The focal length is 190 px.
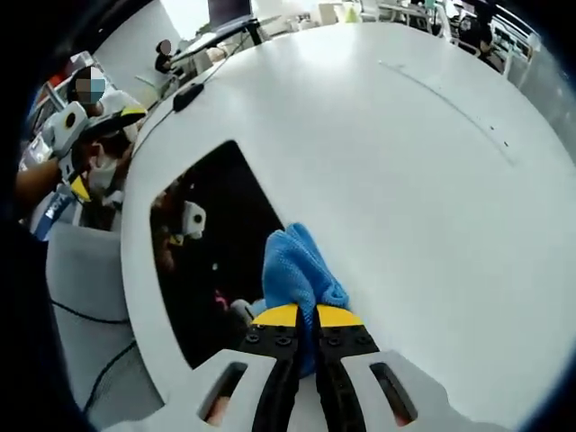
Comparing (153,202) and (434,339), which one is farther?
(153,202)

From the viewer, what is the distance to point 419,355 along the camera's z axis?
3.83 inches

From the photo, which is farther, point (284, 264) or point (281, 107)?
point (281, 107)

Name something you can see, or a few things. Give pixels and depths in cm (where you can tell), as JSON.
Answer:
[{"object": "mirror", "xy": [212, 261]}, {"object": "white table", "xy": [404, 153], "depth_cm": 16.3}, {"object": "blue cleaning cloth", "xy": [298, 270], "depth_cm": 11.9}]

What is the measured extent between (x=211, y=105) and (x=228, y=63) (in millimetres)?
289

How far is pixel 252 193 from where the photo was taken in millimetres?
177

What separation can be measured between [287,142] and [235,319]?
183 mm

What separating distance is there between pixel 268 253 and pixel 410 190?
0.435 feet

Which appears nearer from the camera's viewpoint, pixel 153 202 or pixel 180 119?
pixel 153 202

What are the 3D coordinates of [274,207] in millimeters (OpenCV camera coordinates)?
(-22, -11, 170)

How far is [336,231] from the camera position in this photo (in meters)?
0.150

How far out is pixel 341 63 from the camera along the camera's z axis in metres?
0.258

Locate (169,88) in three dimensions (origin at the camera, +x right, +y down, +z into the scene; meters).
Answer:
(-1.541, -1.571, 1.456)

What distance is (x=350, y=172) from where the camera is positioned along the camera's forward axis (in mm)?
167

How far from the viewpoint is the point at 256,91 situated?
26.6cm

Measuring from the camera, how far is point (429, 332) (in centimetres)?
10.2

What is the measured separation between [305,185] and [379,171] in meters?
0.071

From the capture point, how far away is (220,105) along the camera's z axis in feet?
0.904
